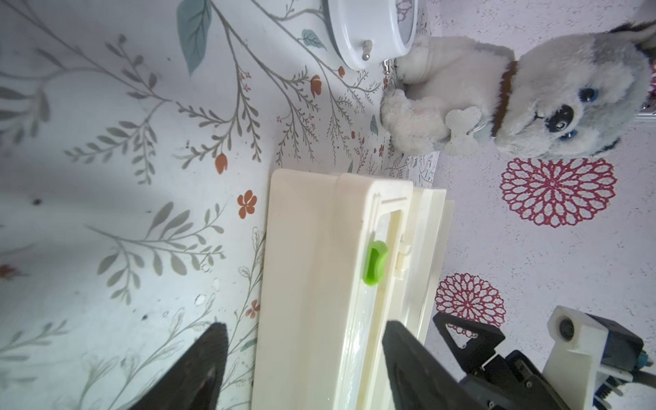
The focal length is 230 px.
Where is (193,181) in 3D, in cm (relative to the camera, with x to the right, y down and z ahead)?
(-6.3, -1.1, 12.3)

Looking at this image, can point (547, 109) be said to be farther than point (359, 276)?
Yes

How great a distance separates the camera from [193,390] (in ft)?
0.21

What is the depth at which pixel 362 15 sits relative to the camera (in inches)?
6.42

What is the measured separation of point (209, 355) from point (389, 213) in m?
0.13

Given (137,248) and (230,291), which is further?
(230,291)

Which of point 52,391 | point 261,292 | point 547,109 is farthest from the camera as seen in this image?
point 547,109

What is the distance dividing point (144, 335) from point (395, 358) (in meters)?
0.12

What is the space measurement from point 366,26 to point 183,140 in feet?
0.49

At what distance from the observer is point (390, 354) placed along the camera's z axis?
0.09m

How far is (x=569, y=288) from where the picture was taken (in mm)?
540

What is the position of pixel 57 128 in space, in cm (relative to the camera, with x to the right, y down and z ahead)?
(-9.1, -2.5, 8.2)

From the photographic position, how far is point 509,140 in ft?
0.81

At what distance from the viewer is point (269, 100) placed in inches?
6.01

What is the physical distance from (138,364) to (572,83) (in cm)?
37.6

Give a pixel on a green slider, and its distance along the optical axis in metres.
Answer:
[374, 262], 0.126 metres

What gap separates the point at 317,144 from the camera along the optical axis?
7.89 inches

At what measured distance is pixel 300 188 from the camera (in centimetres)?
14.4
